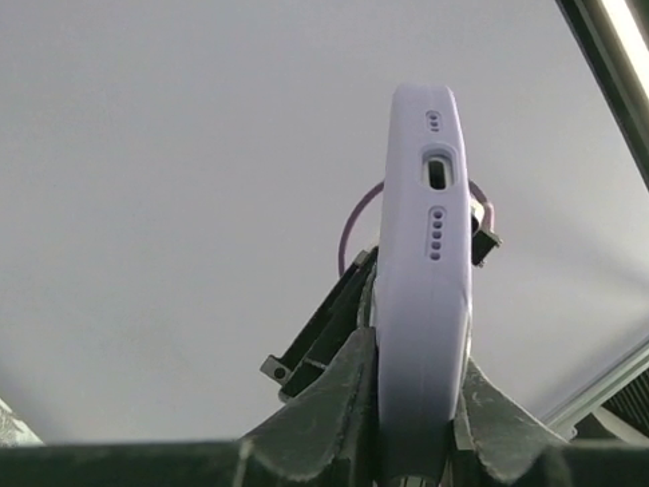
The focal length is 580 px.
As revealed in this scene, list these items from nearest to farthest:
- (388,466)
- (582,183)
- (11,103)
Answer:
(388,466) < (11,103) < (582,183)

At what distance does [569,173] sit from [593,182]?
45 millimetres

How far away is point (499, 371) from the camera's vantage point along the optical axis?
0.886m

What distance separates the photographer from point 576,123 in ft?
2.753

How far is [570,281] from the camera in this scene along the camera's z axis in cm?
87.4

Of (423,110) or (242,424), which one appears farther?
(242,424)

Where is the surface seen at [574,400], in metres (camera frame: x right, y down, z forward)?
(0.417, 0.262, 0.896)

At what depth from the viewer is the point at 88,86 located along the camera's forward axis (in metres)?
0.800

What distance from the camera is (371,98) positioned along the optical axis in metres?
0.821

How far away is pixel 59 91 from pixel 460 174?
802 millimetres

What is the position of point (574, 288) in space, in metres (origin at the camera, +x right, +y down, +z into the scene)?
(0.403, 0.072, 0.876)

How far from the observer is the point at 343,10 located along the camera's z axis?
2.639 feet

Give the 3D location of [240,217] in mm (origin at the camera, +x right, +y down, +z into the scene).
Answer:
(-112, -35, 833)

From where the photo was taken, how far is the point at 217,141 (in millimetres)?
819

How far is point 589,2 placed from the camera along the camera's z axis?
8.264ft

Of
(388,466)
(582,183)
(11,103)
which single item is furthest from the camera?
(582,183)

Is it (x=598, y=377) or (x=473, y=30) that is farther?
(x=598, y=377)

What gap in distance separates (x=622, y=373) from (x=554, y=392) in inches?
4.75

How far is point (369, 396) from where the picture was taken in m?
0.097

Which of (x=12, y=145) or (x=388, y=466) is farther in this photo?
(x=12, y=145)

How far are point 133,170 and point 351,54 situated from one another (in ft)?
1.089

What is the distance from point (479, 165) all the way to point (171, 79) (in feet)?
1.439

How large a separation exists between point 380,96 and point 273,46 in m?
0.158
